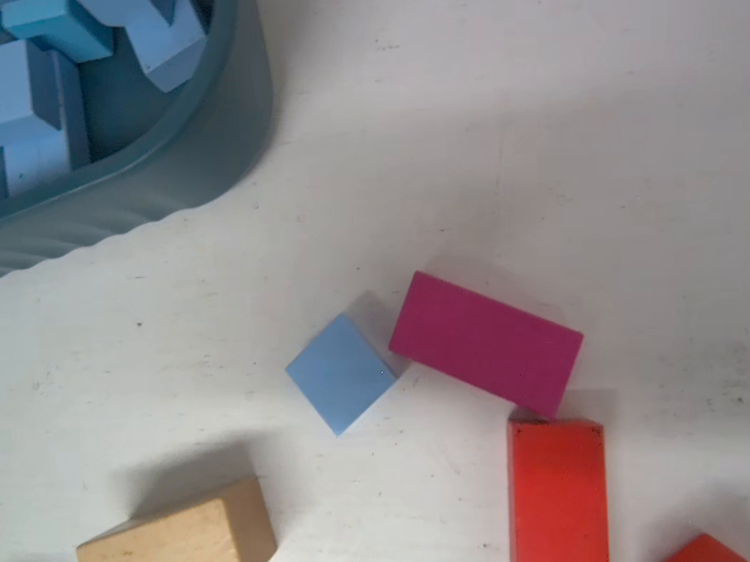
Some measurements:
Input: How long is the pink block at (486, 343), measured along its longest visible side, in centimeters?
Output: It's about 6.0 centimeters long.
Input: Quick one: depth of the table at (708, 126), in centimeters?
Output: The table at (708, 126) sits about 17.1 centimeters away.
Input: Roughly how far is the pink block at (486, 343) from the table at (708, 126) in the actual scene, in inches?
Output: approx 4.2 inches
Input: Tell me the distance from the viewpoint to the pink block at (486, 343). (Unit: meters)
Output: Roughly 0.165 meters.
